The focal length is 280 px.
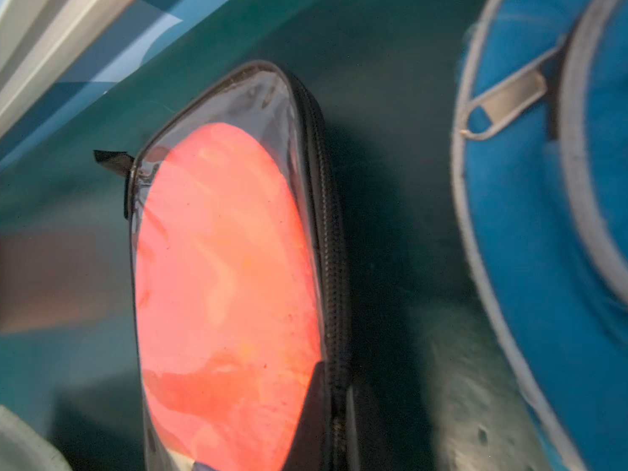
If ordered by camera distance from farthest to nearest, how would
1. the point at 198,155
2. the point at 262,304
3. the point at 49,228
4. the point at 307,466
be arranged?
the point at 49,228 → the point at 198,155 → the point at 262,304 → the point at 307,466

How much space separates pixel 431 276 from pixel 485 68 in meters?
0.069

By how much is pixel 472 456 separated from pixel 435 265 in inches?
2.60

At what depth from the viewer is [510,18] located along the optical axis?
0.076 meters

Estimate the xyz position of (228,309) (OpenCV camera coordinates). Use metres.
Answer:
(-0.036, 0.029, 0.125)

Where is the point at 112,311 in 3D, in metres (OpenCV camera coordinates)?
(-0.176, 0.061, 0.260)

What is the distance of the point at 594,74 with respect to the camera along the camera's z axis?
6.0 cm

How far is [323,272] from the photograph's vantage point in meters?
0.093

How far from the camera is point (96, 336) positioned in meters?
0.278

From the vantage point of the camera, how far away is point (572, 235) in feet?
0.212

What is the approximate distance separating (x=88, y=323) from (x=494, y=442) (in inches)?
13.36

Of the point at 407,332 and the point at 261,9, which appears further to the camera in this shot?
the point at 261,9

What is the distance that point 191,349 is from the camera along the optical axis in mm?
139

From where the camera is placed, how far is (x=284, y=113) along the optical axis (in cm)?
10.7

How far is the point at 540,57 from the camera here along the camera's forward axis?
70 millimetres

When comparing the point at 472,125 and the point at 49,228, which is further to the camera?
the point at 49,228

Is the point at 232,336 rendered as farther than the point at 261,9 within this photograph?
No

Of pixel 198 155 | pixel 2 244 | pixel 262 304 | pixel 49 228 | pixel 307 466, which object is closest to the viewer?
pixel 307 466

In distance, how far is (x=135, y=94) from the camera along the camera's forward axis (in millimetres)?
238

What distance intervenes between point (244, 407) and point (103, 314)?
225 mm

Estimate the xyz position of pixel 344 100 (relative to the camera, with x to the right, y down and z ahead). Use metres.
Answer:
(0.015, -0.060, 0.130)

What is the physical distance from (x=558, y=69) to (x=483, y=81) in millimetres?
18

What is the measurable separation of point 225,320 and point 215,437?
0.046 metres
